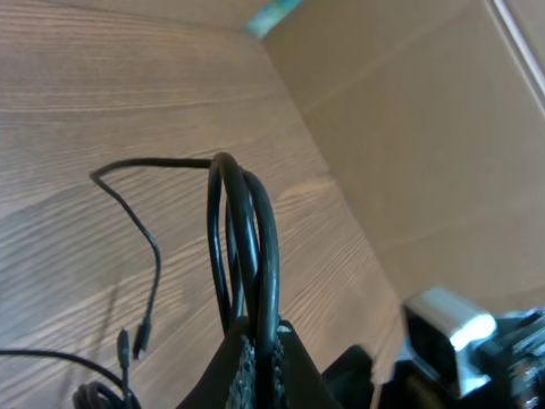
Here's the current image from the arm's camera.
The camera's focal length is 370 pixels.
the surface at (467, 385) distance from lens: 19 cm
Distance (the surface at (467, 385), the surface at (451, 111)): 68 cm
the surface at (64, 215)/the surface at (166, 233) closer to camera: the surface at (64, 215)
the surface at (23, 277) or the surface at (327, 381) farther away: the surface at (23, 277)
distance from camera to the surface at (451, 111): 75 cm
